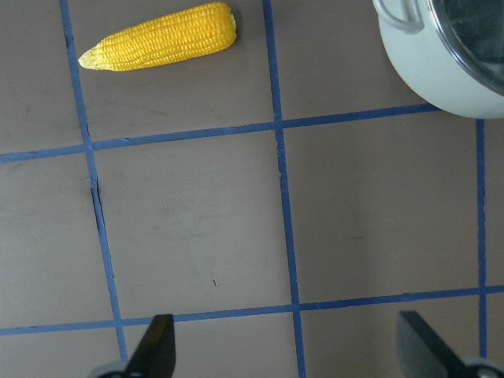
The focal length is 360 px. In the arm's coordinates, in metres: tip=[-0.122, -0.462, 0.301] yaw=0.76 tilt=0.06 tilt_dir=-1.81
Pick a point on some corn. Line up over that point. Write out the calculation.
Corn: at (161, 40)
Going straight down, the gripper lands at: (275, 203)
Offset right in the image ~ -0.122 m
Offset up in the image ~ 0.188 m
Image right, in the arm's axes = (cos(yaw), sin(yaw)) = (cos(0.76), sin(0.76)) = (0.725, 0.689)
Image up, in the arm's axes = (-sin(yaw), cos(yaw)) = (-0.689, 0.725)
Move = offset right * image right + offset up * image up = -0.122 * (0.725, 0.689) + 0.188 * (-0.689, 0.725) = (-0.218, 0.052) m
Target = tip + move = (-0.122, -0.462) + (-0.218, 0.052) = (-0.340, -0.410) m
Distance to move = sqrt((-0.218)**2 + 0.052**2) = 0.224 m
Already lined up (within 0.02 m)? 0.224 >= 0.02, so no
